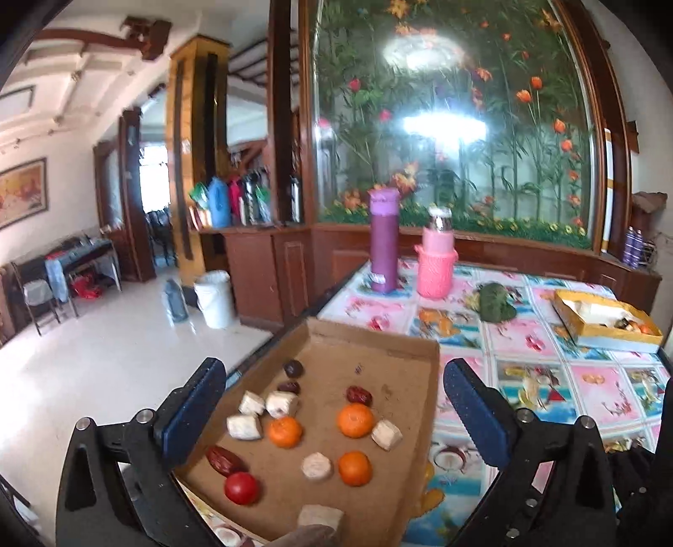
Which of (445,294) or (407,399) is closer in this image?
(407,399)

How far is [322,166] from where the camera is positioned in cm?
146.6

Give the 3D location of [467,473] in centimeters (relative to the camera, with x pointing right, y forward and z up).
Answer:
(12.7, 17.2, -18.1)

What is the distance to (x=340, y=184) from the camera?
1474 mm

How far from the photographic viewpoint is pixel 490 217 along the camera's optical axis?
3.968ft

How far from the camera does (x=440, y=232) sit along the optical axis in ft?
1.558

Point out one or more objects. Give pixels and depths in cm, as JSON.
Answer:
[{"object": "wrinkled dark red date", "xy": [222, 459], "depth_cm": 17.8}, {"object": "shallow brown cardboard tray", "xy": [379, 336], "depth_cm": 35.9}, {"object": "small red tomato", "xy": [241, 488], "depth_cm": 15.3}]

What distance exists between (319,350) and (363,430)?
171 millimetres

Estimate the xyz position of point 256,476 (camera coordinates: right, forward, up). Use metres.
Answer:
(-0.073, 0.183, -0.180)

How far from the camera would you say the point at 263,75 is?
10.055 feet

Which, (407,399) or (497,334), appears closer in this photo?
(407,399)

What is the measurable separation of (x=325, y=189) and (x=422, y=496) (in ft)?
5.131

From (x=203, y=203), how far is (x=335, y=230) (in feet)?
3.389

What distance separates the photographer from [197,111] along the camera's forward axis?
155.0 centimetres

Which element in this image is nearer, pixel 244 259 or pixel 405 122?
pixel 405 122

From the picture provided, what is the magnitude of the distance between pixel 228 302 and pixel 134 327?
3.492 feet

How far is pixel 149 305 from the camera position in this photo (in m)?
2.227

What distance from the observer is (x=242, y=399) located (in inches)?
10.53
